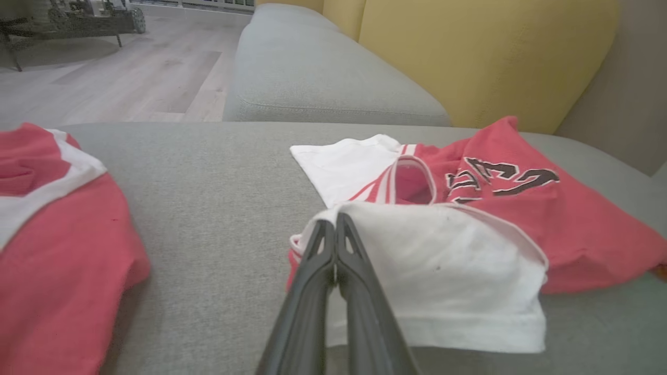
camera distance: the surface at [83, 44] less than the surface at [608, 123]?
No
What's the camera depth reading for the surface at [372, 37] (metres)? Roughly is fine.
1.22 m
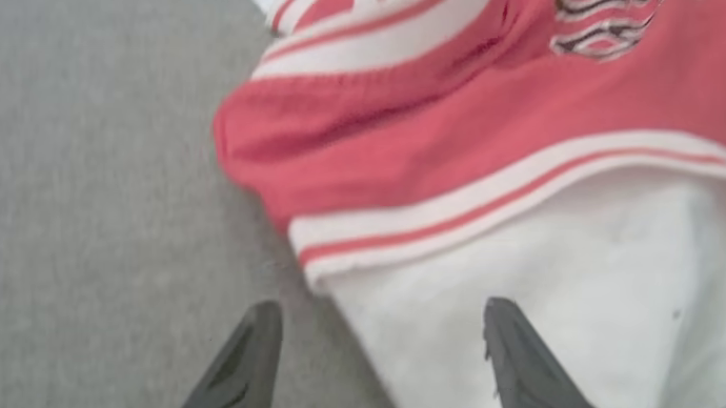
camera distance: the surface at [643, 325] less than the surface at [447, 84]?
Yes
What's the camera depth reading for the surface at [158, 276] (metres)? Roughly is fine.
0.13 m
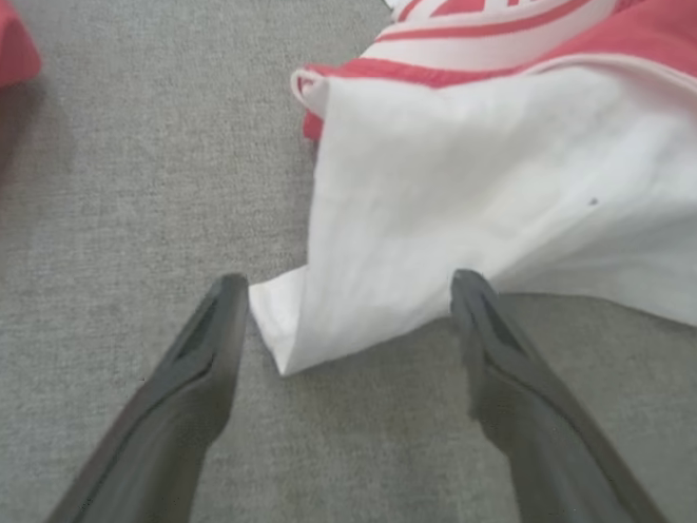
camera distance: the surface at [35, 158] less than the surface at [299, 479]?
No
What's the camera depth reading for the surface at [421, 296] (metres)? Roughly is fine.
0.12 m
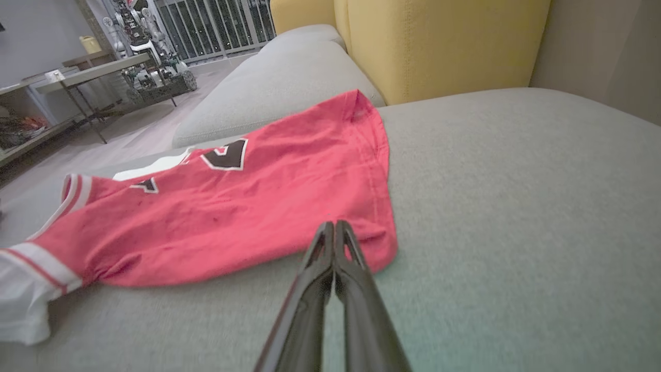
camera distance: the surface at [346, 16] less than the surface at [108, 261]?
No
What's the camera depth reading for the surface at [497, 301] (metres)? Roughly is fine.
0.15 m
